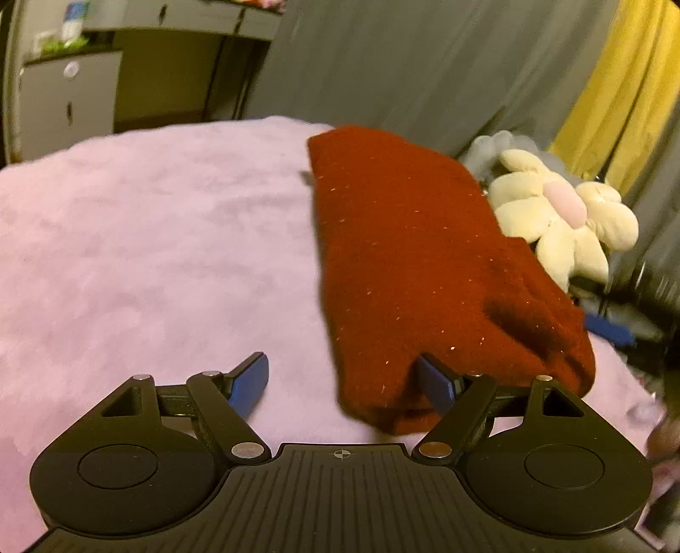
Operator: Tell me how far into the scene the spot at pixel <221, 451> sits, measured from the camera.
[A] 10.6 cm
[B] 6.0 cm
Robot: B
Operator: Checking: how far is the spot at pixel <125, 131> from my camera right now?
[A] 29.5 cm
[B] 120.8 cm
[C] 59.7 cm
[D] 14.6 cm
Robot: B
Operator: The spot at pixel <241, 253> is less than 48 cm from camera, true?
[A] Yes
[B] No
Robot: A
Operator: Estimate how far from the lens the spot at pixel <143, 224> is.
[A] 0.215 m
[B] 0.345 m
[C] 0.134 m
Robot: A
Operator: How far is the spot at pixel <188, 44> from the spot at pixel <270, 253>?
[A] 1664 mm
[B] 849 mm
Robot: A
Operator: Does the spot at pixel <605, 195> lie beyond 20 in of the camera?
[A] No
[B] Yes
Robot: B
